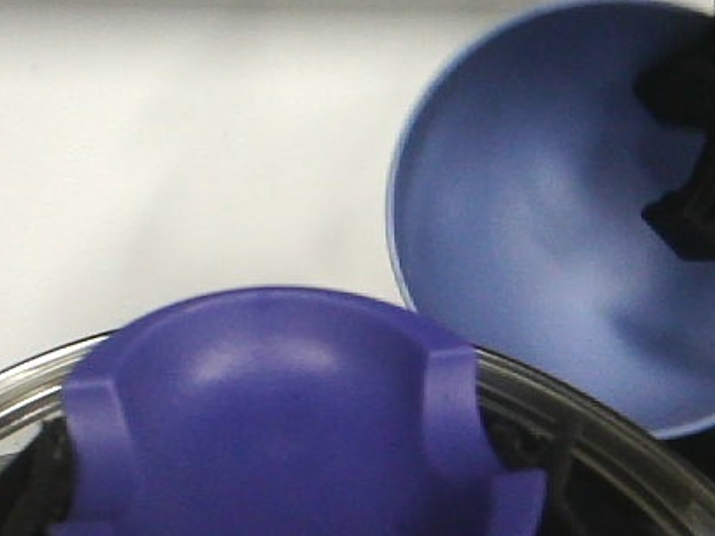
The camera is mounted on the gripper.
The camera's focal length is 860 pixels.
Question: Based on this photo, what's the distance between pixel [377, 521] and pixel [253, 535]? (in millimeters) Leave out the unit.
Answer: 15

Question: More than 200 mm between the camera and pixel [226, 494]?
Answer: No

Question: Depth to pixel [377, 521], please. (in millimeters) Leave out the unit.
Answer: 107

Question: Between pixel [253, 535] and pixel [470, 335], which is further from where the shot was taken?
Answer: pixel [470, 335]

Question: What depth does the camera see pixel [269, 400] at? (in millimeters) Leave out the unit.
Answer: 121

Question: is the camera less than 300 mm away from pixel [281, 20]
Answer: No

